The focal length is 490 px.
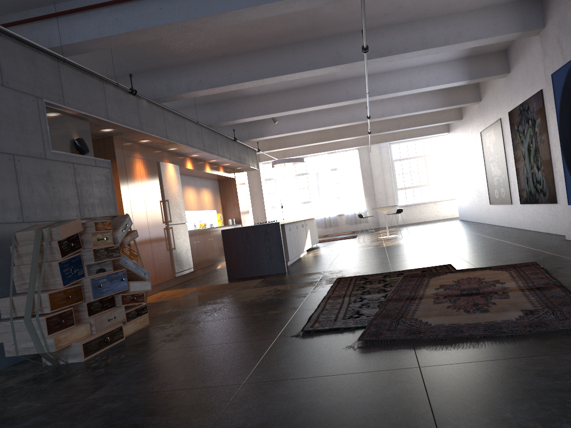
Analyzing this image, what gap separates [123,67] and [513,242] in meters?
7.57

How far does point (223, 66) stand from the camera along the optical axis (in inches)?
342

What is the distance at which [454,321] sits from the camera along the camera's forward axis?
3814mm

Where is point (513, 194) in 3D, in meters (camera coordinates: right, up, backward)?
(4.94, 0.72, -11.77)

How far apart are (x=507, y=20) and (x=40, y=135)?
711cm

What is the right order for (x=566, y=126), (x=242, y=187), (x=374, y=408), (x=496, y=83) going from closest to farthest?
(x=374, y=408) < (x=566, y=126) < (x=496, y=83) < (x=242, y=187)

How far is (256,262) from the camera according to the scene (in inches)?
367

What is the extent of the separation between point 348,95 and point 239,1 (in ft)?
19.2

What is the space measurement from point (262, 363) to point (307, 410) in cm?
101

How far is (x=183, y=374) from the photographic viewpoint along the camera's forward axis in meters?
3.52

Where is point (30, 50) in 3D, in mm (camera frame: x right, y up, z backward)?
(-3068, 1937, -5482)

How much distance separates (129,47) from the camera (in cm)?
763

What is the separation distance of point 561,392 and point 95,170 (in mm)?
5918

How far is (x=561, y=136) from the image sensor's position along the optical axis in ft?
25.7

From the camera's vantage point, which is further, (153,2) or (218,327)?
(153,2)

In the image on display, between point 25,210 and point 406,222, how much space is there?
1903 cm

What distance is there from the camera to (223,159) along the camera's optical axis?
12567 millimetres

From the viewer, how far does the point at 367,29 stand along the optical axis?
328 inches

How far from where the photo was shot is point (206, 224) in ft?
46.6

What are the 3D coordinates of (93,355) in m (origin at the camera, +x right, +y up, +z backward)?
(-1.94, -1.19, -4.51)

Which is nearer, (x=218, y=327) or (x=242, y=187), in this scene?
(x=218, y=327)

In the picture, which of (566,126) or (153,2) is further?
(566,126)

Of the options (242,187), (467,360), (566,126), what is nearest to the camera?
(467,360)
